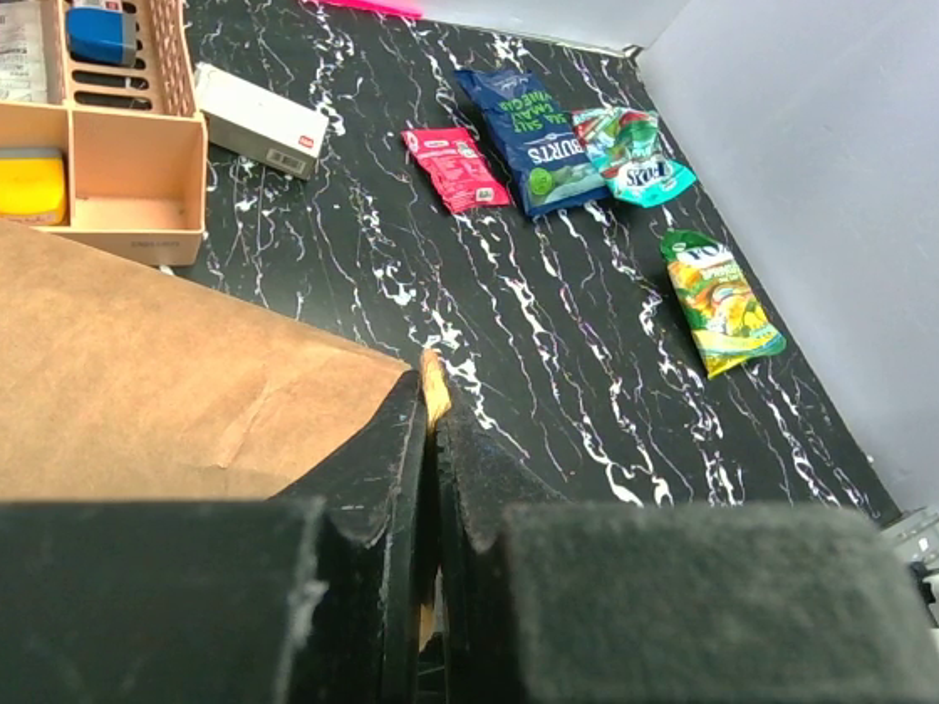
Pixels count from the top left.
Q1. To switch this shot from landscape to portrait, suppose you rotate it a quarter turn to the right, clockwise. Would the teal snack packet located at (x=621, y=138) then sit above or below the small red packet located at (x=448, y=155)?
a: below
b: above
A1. a

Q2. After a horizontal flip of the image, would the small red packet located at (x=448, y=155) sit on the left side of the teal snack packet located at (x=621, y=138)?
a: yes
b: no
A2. b

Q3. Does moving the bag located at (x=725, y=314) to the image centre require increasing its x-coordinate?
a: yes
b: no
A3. b

